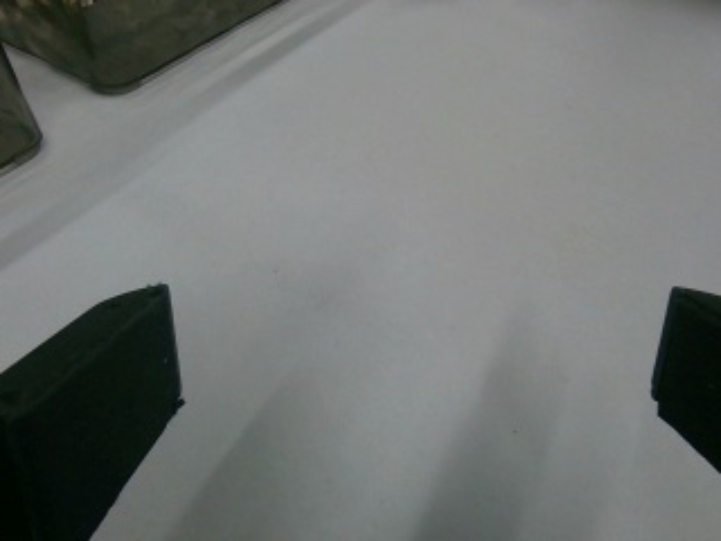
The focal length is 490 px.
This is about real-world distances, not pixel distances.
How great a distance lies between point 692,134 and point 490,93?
101mm

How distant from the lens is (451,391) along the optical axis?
0.439 feet

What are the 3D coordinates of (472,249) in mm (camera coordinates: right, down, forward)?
(38, -7, 167)

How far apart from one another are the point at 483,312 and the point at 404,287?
1.01 inches

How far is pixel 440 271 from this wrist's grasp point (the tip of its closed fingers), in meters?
0.048

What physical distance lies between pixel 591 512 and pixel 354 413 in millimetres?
63

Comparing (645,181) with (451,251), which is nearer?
(451,251)

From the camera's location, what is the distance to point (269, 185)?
173 millimetres

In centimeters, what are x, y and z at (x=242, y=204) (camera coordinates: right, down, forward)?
(-4.0, -2.2, 16.6)

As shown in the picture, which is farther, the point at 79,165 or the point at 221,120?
the point at 221,120

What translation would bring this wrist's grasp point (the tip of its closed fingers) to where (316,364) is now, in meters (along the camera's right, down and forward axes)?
(-0.024, 0.018, 0.020)

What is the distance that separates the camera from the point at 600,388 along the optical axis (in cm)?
14.0

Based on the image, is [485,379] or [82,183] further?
[82,183]

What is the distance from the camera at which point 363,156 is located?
7.43 inches

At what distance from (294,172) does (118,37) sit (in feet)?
0.263

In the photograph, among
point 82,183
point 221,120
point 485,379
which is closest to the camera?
point 485,379

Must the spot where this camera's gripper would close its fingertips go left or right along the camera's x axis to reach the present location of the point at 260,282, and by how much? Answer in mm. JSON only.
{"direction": "left", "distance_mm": 42}

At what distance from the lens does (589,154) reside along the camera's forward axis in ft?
0.687

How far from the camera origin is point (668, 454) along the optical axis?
0.428 ft

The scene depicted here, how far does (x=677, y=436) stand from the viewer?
0.133 metres

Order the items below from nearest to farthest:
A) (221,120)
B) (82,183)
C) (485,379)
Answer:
(485,379) → (82,183) → (221,120)

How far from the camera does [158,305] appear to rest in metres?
0.078

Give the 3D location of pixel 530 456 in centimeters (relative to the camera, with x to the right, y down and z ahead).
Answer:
(4.4, 4.8, 12.5)

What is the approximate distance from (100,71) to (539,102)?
0.616 ft

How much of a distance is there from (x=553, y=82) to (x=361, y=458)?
0.689ft

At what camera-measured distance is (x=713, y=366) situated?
0.232 feet

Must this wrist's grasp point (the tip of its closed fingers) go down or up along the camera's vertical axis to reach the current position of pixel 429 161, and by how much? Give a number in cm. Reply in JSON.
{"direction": "up", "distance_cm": 5.1}
